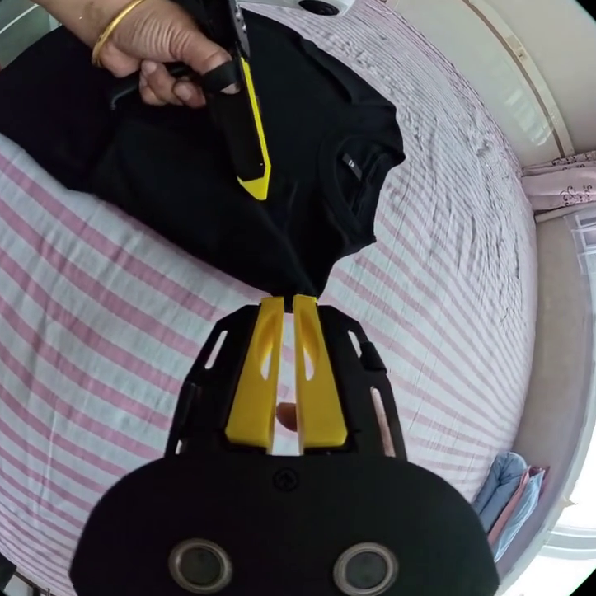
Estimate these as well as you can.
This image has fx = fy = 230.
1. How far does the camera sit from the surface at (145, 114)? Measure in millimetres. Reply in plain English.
From the viewpoint of this photo, the surface at (145, 114) is 172mm away.
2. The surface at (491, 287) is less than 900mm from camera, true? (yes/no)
Yes
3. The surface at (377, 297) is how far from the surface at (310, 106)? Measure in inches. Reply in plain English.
Taking depth into account, the surface at (310, 106) and the surface at (377, 297) are 11.7in apart.
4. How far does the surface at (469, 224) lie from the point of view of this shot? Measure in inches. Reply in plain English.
The surface at (469, 224) is at a depth of 18.4in.
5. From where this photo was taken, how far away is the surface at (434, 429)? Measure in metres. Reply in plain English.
The surface at (434, 429) has a depth from the camera of 0.354m.
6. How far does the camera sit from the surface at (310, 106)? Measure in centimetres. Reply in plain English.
Seen from the camera, the surface at (310, 106) lies at a depth of 27.4cm.
